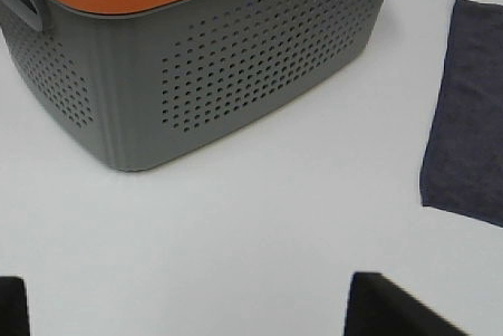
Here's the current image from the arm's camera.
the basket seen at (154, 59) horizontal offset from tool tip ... Left: 1.7 centimetres
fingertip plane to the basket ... 28.3 centimetres
